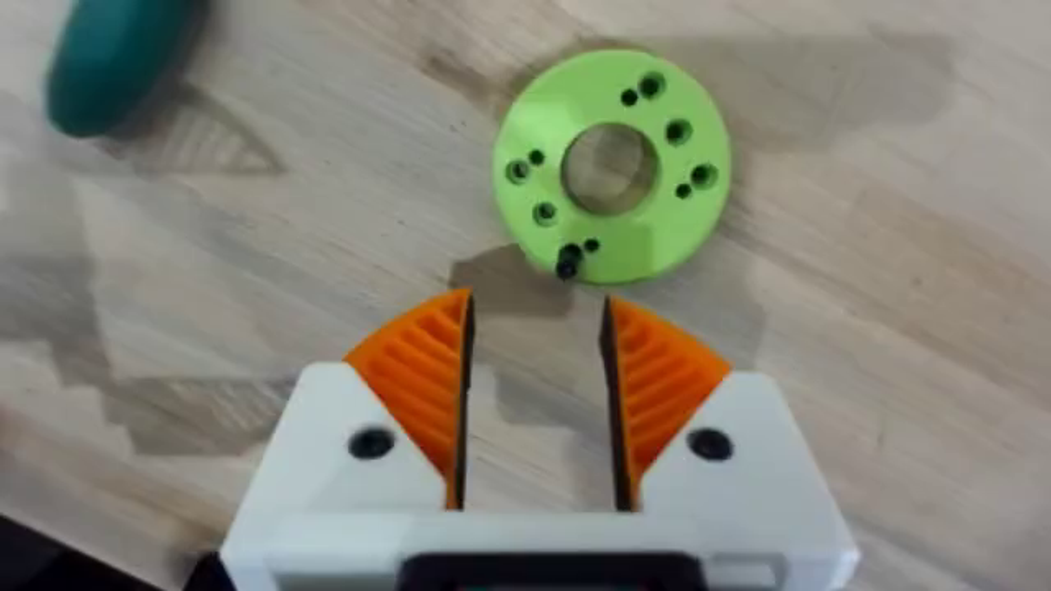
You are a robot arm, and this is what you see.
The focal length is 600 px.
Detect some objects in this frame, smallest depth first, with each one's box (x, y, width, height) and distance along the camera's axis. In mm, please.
1. dark green handle: [46, 0, 154, 138]; 221 mm
2. green plastic disc: [493, 49, 238, 235]; 226 mm

